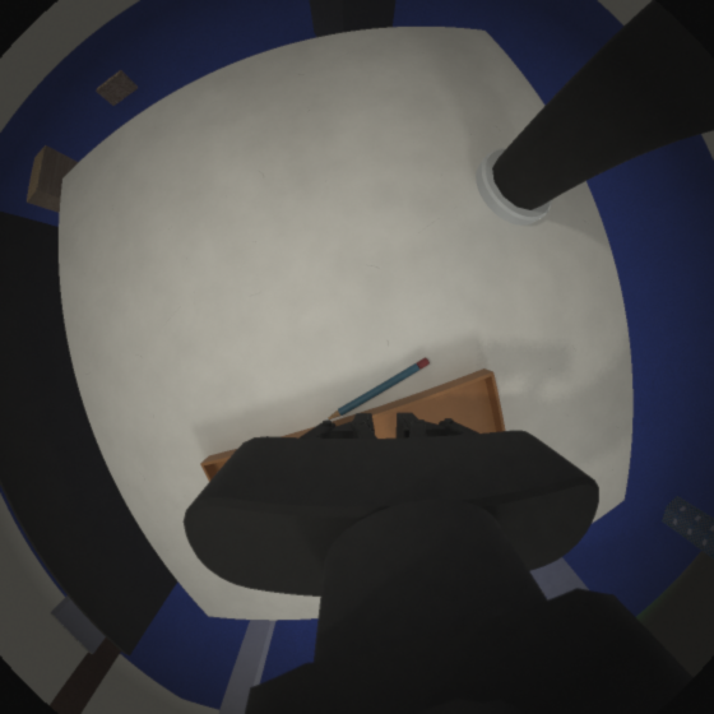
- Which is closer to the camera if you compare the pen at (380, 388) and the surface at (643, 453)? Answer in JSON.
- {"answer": "pen at (380, 388)"}
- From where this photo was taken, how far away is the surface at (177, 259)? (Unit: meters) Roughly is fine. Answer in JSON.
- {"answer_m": 0.26}
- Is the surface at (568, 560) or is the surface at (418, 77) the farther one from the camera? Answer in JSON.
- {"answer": "surface at (568, 560)"}
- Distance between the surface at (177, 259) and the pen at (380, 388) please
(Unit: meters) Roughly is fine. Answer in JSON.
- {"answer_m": 0.25}
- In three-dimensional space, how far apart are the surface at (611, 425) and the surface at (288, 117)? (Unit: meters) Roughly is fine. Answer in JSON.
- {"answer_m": 0.56}
